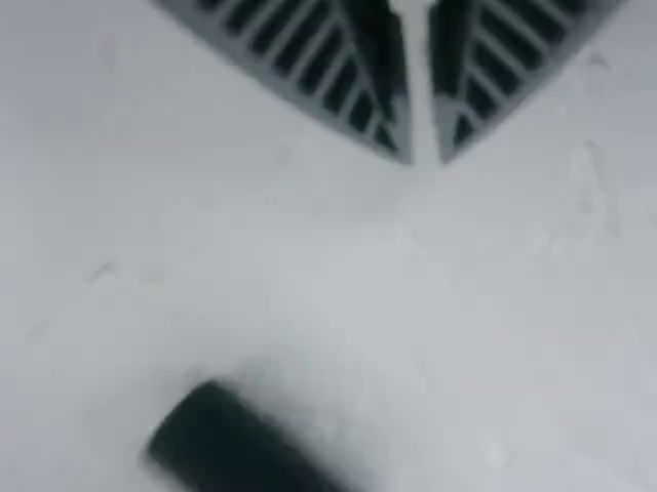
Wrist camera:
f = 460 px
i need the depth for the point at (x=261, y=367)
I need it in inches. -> Around 6.1 in
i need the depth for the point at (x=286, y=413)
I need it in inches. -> Around 6.0 in
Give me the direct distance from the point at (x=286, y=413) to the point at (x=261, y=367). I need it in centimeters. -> Around 1.7 cm
